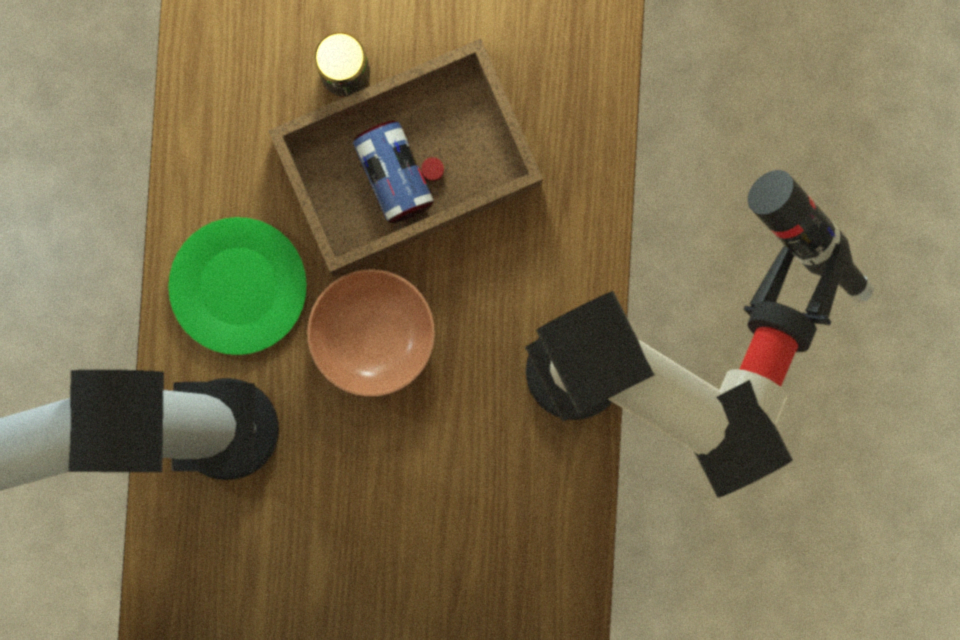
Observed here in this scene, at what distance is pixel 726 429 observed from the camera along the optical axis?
2.635 metres

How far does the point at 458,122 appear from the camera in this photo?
308.0cm

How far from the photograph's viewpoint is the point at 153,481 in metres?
3.055

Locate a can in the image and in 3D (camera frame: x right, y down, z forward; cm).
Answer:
(342, 64), at (-17.5, -32.6, 296.5)

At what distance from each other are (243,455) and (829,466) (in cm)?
140.7

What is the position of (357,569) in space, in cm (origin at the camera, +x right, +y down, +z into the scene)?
(-16.0, 32.7, 304.7)

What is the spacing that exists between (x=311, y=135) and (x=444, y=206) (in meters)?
0.200

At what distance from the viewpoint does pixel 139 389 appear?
2.493m

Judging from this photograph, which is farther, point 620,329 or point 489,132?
point 489,132

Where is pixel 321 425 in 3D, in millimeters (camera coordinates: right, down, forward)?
(-208, 139, 3059)

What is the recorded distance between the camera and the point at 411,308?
305.2 cm

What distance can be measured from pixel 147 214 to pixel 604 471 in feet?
2.270

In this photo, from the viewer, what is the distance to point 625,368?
256.2cm

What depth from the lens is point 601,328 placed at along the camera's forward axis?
256.3 cm

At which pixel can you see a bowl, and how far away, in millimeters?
[370, 332], 3062 millimeters

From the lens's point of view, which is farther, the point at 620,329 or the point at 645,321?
the point at 645,321

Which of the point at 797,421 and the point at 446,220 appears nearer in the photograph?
the point at 446,220

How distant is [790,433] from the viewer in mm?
3950

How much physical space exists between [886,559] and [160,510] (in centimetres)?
142.5
